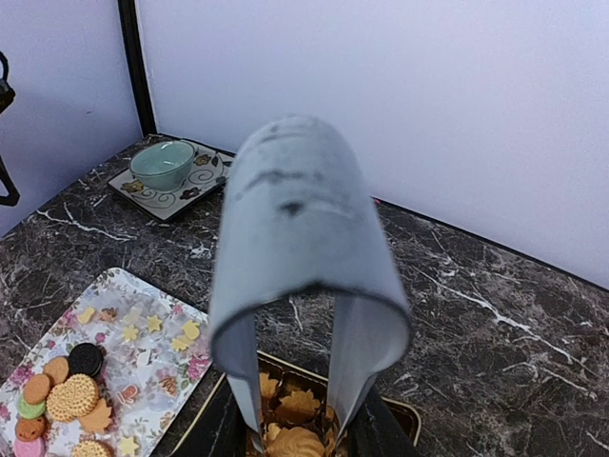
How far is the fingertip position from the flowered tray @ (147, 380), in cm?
29.1 centimetres.
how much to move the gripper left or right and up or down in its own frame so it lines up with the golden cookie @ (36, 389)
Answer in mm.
296 millimetres to the left, 189 millimetres down.
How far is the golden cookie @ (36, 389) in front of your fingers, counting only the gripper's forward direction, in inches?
3.6 inches.
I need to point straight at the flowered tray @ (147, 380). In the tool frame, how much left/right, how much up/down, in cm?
16.4 centimetres to the left, 19.4 centimetres down.
